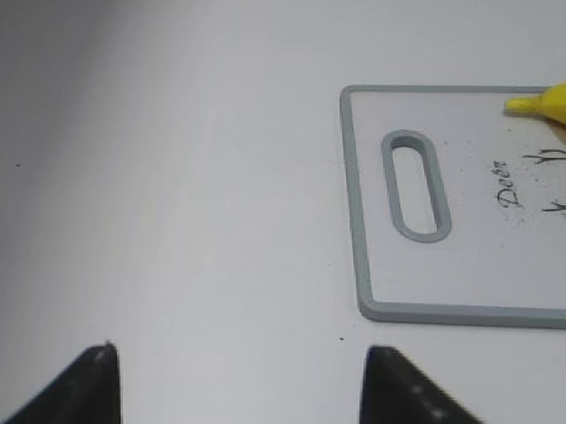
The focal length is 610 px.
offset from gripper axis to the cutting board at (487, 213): Right: 17.8 cm / down: 6.8 cm
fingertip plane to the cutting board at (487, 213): 30.8 cm
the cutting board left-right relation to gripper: Right
